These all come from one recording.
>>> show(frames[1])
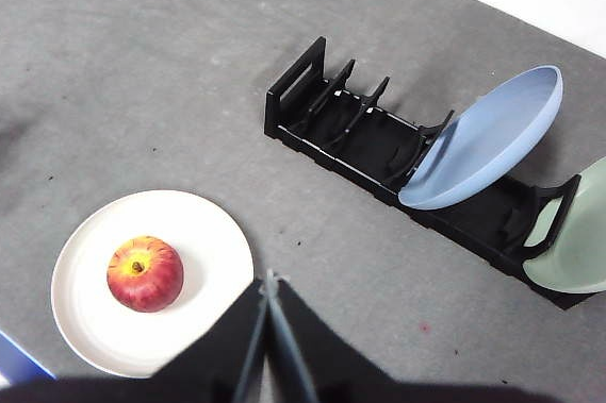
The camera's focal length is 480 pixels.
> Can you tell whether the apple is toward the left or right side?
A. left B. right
A
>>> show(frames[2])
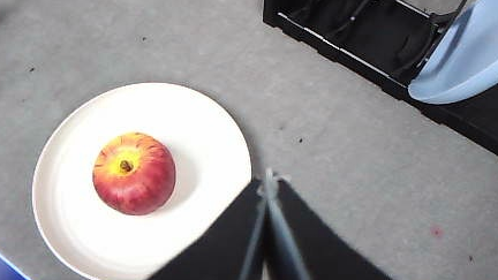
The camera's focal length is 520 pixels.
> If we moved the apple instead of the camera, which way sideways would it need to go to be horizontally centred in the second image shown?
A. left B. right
B
